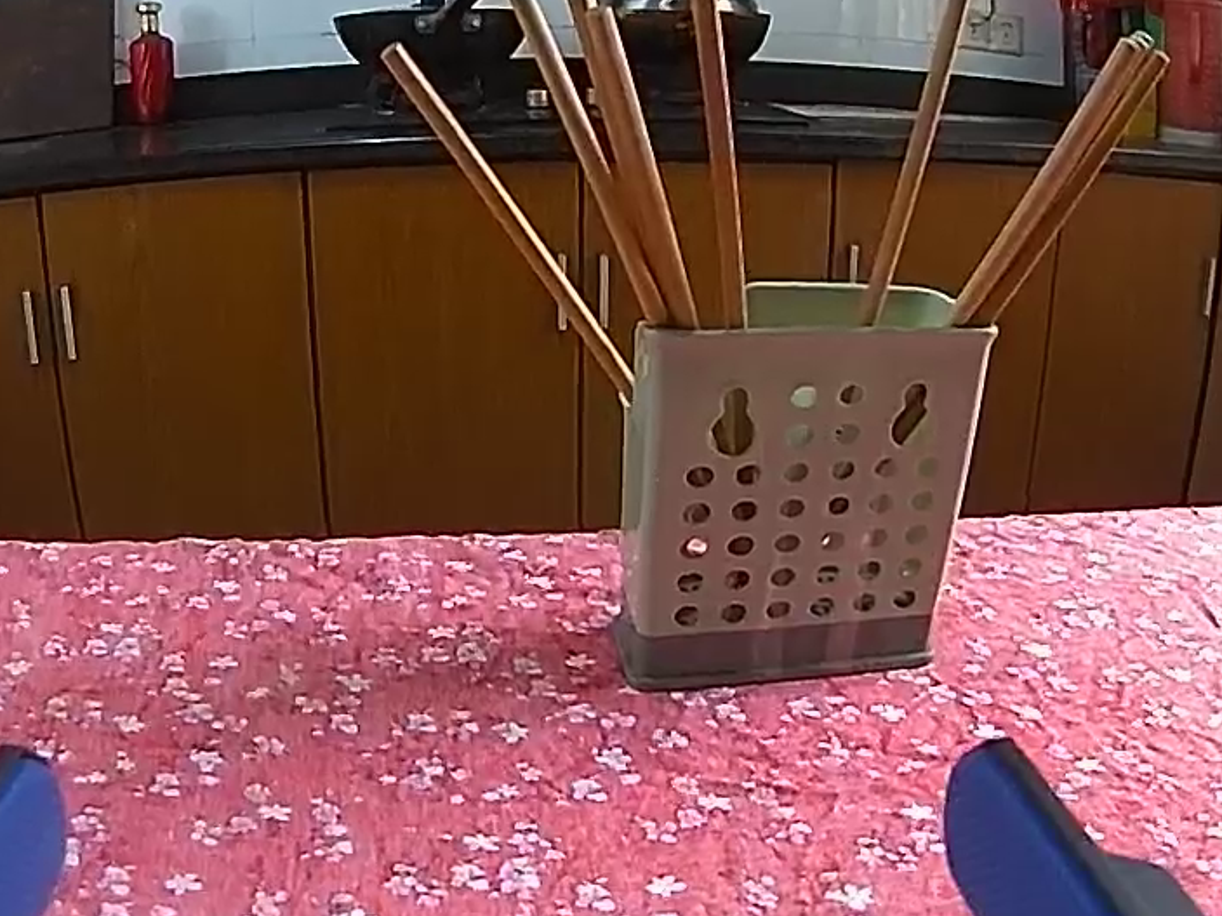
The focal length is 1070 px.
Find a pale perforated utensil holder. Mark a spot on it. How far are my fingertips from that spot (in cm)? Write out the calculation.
Where the fingertips would meet: pixel (507, 742), depth ~ 13.1 cm
Pale perforated utensil holder: pixel (796, 452), depth ~ 37.4 cm
Forward = object depth - fingertip depth = 37.4 - 13.1 = 24.3 cm
Right of the fingertips ~ 10.3 cm
Down from the fingertips ~ -3.9 cm
Straight-line distance = sqrt(forward**2 + right**2 + down**2) = sqrt(24.3**2 + 10.3**2 + (-3.9)**2) = 26.7 cm
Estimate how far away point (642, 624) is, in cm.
40.1
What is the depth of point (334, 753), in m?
0.371
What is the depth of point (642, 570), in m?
0.392
